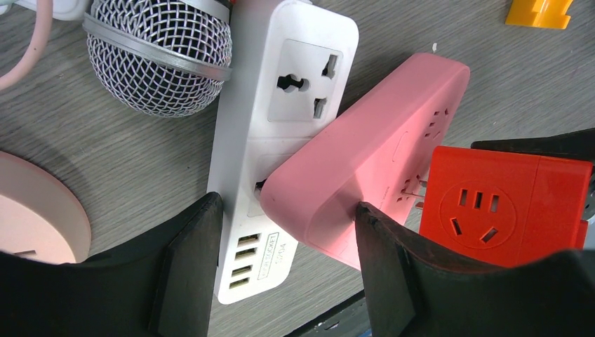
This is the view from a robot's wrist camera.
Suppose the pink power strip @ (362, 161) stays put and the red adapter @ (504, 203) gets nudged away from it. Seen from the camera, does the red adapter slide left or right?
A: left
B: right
B: right

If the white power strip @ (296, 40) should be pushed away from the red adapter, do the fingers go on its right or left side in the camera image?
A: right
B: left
A: right

